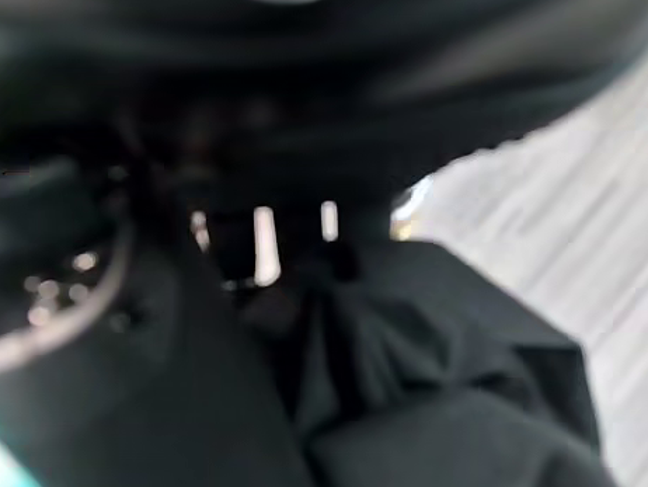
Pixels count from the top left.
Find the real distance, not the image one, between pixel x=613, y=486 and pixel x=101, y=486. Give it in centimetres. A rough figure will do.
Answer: approx. 9 cm
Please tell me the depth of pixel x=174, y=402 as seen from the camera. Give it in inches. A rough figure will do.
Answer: approx. 2 in
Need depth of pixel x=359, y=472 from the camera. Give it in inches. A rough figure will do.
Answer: approx. 3 in
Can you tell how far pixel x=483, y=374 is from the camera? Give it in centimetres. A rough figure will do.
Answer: approx. 9 cm
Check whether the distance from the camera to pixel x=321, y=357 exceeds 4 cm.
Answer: yep
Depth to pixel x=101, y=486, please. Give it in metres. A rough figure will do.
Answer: approx. 0.06 m
